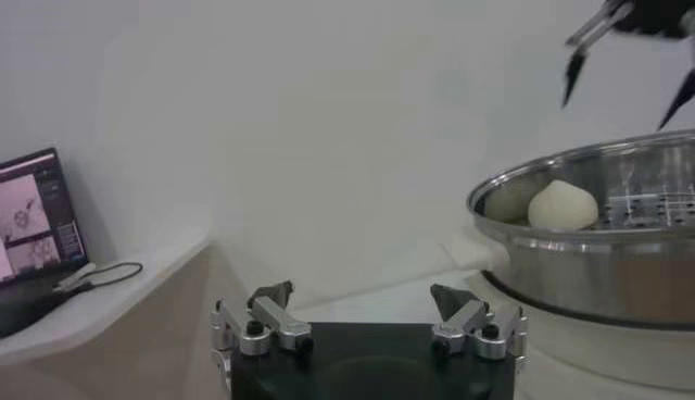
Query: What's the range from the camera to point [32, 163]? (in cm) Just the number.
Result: 69.9
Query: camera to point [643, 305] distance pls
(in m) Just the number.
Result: 0.249
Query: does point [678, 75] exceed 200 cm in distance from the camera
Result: No.
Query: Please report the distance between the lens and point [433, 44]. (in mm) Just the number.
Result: 641
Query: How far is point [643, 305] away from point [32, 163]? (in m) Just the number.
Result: 0.960
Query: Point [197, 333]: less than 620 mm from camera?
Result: No.
